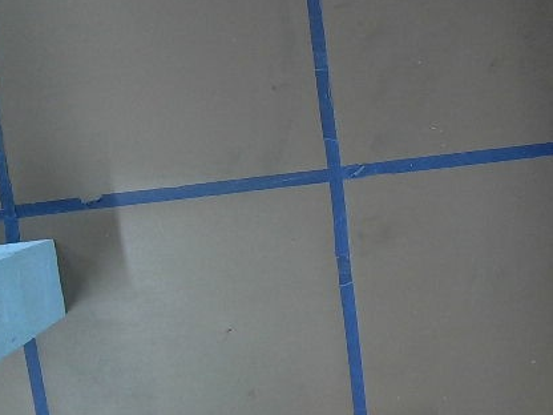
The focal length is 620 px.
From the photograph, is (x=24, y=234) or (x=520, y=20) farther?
(x=24, y=234)

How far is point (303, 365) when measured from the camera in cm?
47.6

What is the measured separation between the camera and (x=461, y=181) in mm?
454

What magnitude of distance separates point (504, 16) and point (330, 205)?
18.6 cm

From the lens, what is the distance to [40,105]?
0.471m

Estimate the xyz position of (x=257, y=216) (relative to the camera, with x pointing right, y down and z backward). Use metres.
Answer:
(-0.014, 0.007, -0.467)

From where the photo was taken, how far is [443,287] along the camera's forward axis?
0.463m

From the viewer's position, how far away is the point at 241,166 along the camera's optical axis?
0.465 meters

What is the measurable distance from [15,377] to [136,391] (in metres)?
0.094

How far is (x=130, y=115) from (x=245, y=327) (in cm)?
18.1

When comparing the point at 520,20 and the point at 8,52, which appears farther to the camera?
the point at 8,52

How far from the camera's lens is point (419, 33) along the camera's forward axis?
44.6cm

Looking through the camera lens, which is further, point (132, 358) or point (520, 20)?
point (132, 358)

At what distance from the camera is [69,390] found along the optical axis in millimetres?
490

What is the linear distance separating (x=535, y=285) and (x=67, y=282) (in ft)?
1.170

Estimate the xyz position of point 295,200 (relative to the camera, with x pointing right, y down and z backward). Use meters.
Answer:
(0.015, -0.005, -0.464)

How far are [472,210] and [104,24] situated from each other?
0.302 metres

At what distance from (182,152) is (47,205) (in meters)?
0.110

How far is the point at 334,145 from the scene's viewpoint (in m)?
0.458

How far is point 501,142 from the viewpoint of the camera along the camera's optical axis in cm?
44.9

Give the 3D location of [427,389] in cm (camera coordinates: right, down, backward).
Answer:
(11.7, 14.2, -47.1)
